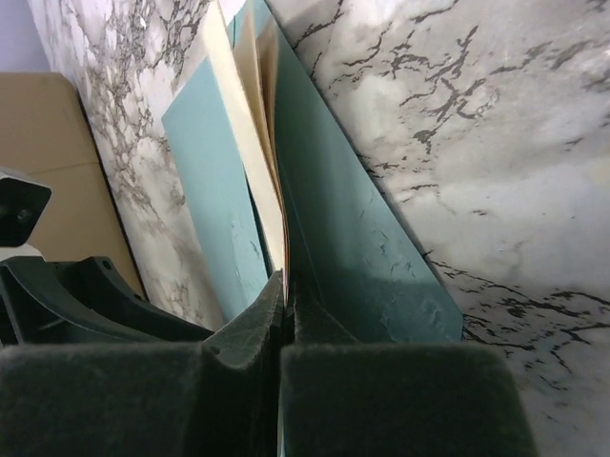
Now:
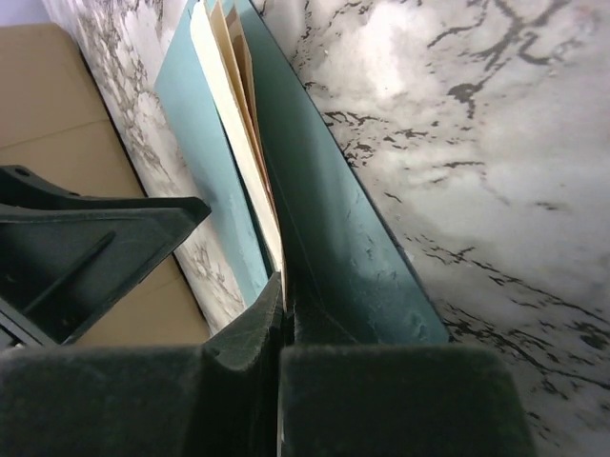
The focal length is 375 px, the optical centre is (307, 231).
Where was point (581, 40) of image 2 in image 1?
[491, 105]
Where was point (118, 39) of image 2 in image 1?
[128, 91]
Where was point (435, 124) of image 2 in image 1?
[404, 158]
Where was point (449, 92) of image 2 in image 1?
[414, 136]
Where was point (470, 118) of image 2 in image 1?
[428, 153]
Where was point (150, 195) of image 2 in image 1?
[130, 236]
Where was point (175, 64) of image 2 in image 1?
[186, 113]
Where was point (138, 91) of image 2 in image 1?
[140, 136]
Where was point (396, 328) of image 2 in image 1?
moved
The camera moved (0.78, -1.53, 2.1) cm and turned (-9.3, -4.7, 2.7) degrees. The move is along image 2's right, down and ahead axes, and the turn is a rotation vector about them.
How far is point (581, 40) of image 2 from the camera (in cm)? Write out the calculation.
Match in image 1: (491, 105)
Lens distortion: small
With the camera's turn undone = (491, 105) rotated by (9.3, 4.7, -2.7) degrees = (539, 14)
Shift in x = 539 - 581 = -42 px
Pixels from centre = 539 - 307 = 232 px
Depth = (focal length * move right - pixels from centre * move ahead) / shift = (375 * 0.78 - 232 * 2.1) / (-42) = (292.5 - 487.2) / (-42) = -194.7 / (-42) = 4.6 cm
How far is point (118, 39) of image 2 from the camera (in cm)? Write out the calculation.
Match in image 1: (128, 91)
Lens distortion: small
With the camera's turn undone = (128, 91) rotated by (9.3, 4.7, -2.7) degrees = (145, 32)
Shift in x = 145 - 118 = 27 px
Pixels from centre = 145 - 307 = -162 px
Depth = (focal length * move right - pixels from centre * move ahead) / shift = (375 * 0.78 - (-162) * 2.1) / 27 = (292.5 - (-340.2)) / 27 = 632.7 / 27 = 23.4 cm
